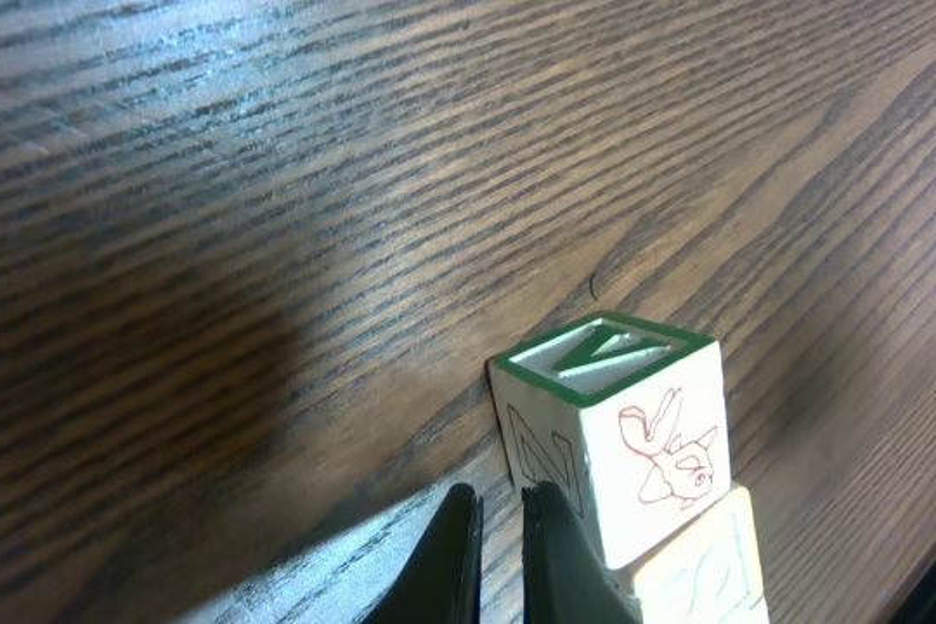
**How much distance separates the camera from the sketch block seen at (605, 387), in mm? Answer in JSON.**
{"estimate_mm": 89}

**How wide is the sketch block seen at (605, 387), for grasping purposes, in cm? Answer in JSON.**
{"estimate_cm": 4.1}

